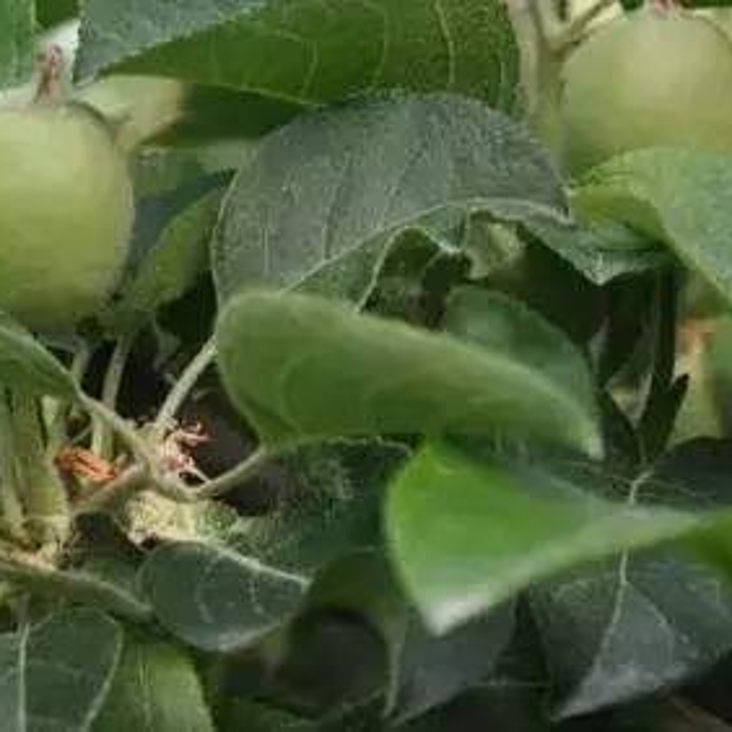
camera depth of the green leaf at pixel <302, 35> (m) ... 0.51
distance from camera to pixel <255, 53> (m) ... 0.51
the unripe apple at pixel <29, 208> camera range (m) ... 0.50
pixel <369, 123> depth value (m) ... 0.51
pixel <722, 118> z-depth (m) ... 0.54
Euclidean the unripe apple at pixel <29, 208>–pixel <50, 450> (m) ... 0.04
Euclidean distance pixel <255, 53> to pixel <722, 118> (m) ... 0.07
